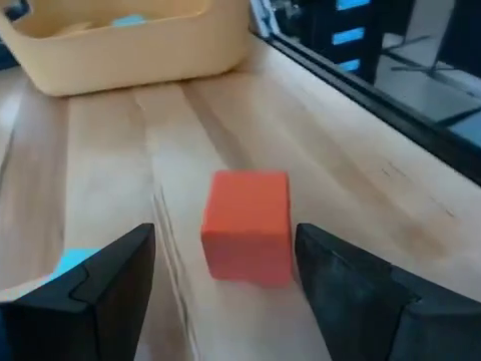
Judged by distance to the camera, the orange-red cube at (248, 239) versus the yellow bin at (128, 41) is closer.
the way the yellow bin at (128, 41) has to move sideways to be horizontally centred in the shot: right.
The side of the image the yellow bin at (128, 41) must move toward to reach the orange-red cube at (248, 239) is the right.
